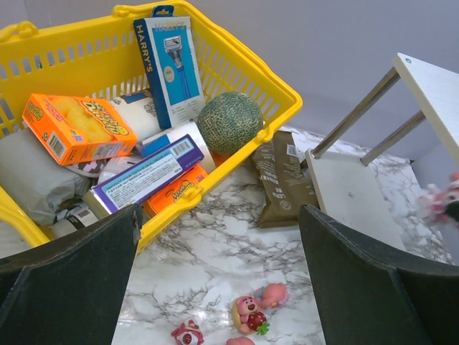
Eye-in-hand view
Operator: What is the separation between the fingertips and the strawberry seen at (257, 323), in cm? Tell me briefly.
Robot: Something like 38.1 centimeters.
Operator: What is the separation between the fingertips and the round green melon, in cm? Tell me briefly.
Robot: Something like 34.0 centimeters.
Operator: What is the separation between the fingertips and the yellow basket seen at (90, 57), in cm? Tell me briefly.
Robot: Something like 43.3 centimeters.
Operator: What is the separation between the fingertips and the pink bear toy seen at (271, 296), in cm? Tell me briefly.
Robot: Something like 39.5 centimeters.
